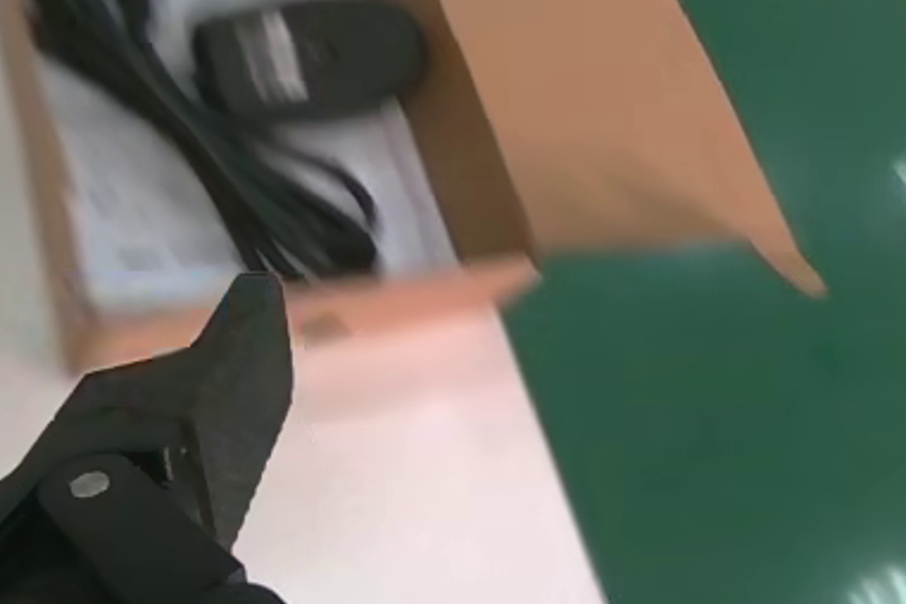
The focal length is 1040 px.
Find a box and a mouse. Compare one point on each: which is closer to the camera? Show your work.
Box: pixel (593, 67), depth ≈ 50.2 cm
Mouse: pixel (307, 51), depth ≈ 42.1 cm
Comparison: 42.1 < 50.2
Closer to the camera: mouse
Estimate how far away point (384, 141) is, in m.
0.45
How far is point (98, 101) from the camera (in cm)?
38.8
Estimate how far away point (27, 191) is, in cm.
37.6
